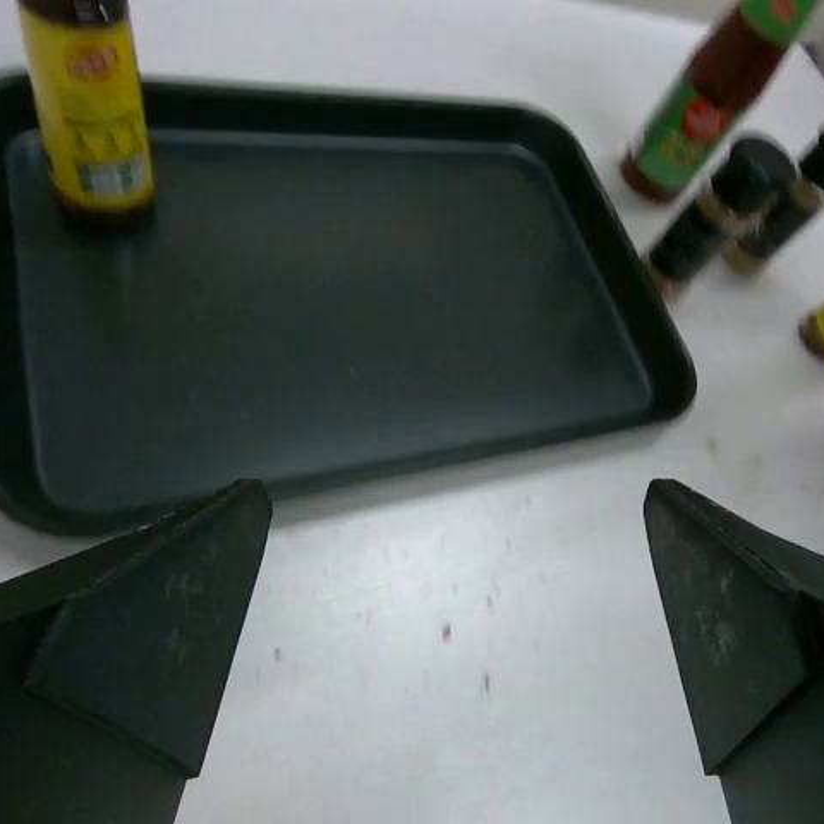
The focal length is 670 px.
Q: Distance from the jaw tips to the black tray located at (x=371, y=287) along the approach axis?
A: 0.202 m
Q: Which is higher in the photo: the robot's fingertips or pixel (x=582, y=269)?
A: pixel (x=582, y=269)
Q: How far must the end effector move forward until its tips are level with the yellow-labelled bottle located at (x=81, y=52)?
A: 0.178 m
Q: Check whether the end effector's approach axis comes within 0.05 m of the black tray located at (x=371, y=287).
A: no
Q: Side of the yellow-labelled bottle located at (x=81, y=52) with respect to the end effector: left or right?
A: left
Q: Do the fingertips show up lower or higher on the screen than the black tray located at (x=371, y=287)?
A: lower
